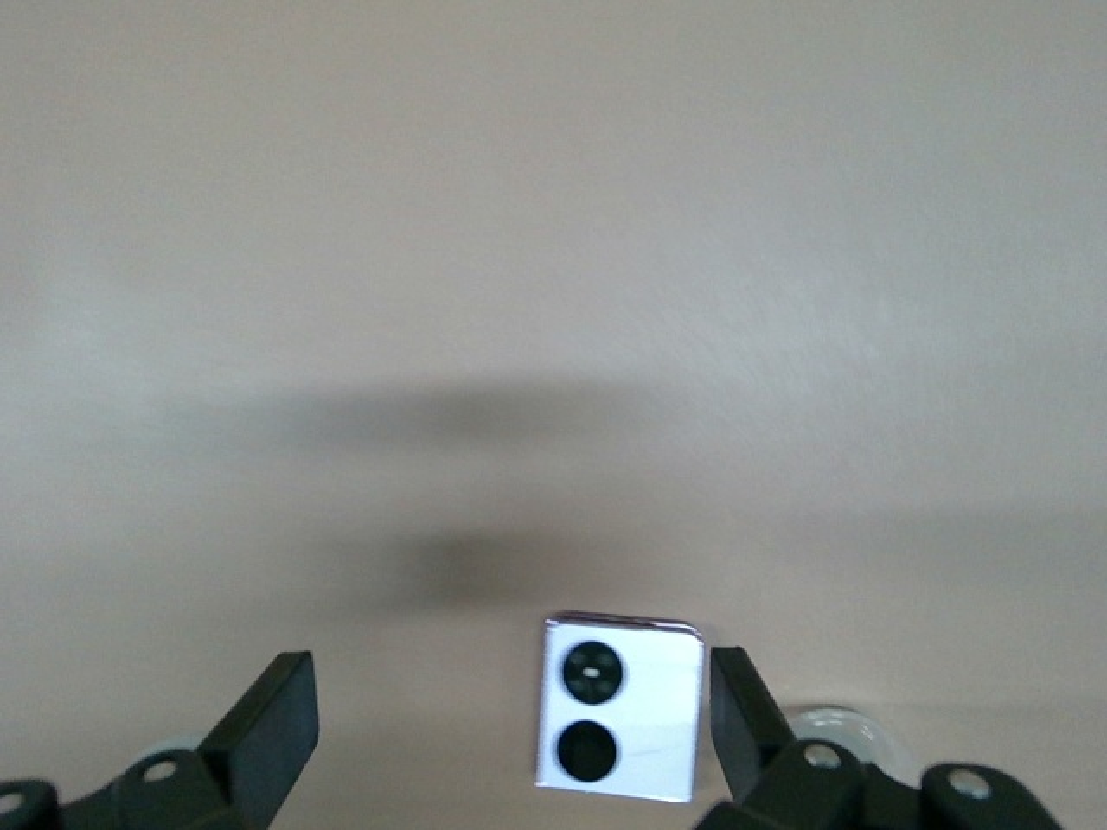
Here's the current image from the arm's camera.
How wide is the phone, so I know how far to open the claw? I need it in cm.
7.5

